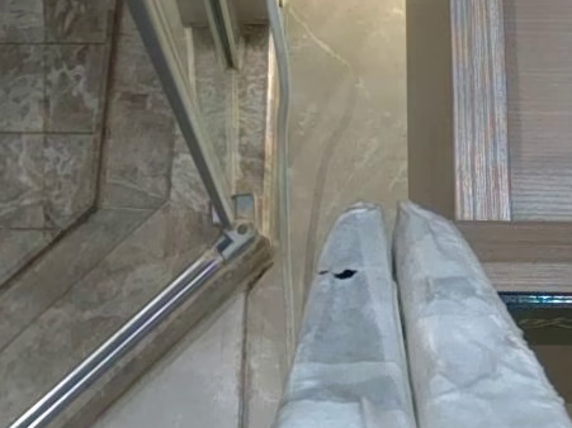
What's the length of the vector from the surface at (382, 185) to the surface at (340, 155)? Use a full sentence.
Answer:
Going straight from the surface at (382, 185) to the surface at (340, 155) covers 3.7 centimetres.
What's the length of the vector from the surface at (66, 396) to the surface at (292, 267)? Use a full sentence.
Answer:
Going straight from the surface at (66, 396) to the surface at (292, 267) covers 16.9 centimetres.
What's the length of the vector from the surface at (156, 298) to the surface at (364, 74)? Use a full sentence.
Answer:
Going straight from the surface at (156, 298) to the surface at (364, 74) covers 22.5 centimetres.
